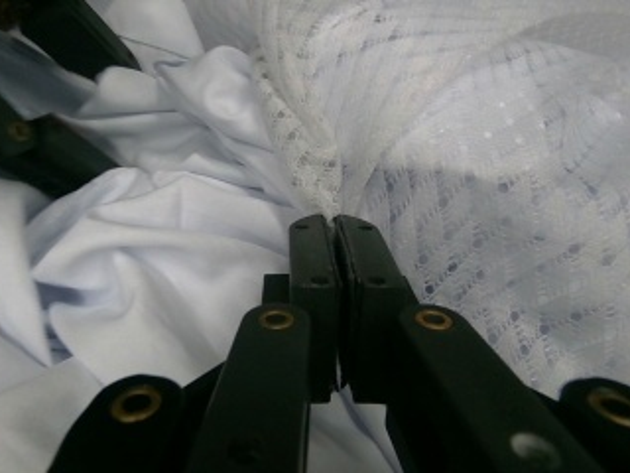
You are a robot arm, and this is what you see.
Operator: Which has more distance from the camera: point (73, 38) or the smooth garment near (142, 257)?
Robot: Point (73, 38) is the more distant one.
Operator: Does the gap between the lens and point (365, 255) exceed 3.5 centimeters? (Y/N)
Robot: Y
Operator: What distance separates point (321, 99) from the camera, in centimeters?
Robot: Close to 13.3 centimeters.
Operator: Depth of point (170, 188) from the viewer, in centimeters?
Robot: It's roughly 14.2 centimeters from the lens.
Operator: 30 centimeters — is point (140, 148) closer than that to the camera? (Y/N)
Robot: Y
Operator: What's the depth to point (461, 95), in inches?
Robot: Maybe 6.2 inches.
